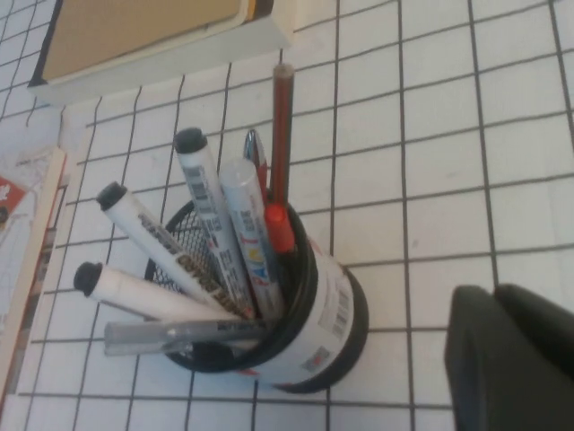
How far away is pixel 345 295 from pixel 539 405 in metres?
0.217

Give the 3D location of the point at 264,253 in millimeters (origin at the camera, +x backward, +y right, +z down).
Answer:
(-242, -7, 14)

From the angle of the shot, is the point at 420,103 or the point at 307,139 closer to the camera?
the point at 420,103

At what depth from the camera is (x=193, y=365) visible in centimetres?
25.1

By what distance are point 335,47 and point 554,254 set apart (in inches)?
8.61

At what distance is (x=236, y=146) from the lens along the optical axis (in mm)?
419

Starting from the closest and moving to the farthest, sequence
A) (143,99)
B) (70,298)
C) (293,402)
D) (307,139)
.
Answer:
(293,402)
(307,139)
(70,298)
(143,99)

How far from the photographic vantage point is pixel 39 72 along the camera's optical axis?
1.694ft

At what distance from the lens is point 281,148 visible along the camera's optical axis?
0.202 meters

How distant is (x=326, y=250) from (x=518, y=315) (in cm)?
25.0

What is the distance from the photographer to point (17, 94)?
1.945ft

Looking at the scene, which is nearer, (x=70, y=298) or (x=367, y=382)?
(x=367, y=382)

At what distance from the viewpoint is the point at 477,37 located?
1.170 feet

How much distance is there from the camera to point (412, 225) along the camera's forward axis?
32.9 cm

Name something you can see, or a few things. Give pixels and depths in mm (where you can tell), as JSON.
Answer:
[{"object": "long thin red pen", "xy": [282, 125], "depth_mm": 195}, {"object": "pen holder", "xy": [333, 314], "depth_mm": 272}, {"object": "red-capped pen", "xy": [278, 229], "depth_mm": 206}, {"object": "clear grey pen", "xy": [180, 333]}]

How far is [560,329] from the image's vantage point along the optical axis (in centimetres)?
9.4

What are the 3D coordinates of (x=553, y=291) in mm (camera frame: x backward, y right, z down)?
(-280, 140, 36)

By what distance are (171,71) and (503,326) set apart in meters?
0.427
